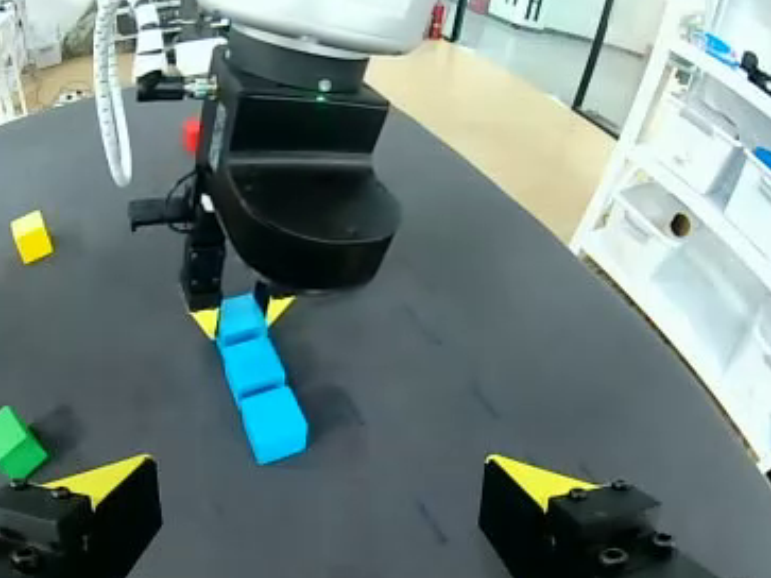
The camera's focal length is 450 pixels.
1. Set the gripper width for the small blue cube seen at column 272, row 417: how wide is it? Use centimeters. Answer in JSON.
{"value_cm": 3.2}
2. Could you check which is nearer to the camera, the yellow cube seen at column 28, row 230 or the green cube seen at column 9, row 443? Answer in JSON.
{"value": "green cube"}
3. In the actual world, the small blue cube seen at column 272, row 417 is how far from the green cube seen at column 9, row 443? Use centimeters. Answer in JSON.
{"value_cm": 16.0}
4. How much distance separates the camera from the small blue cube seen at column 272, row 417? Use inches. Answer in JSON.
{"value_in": 9.4}
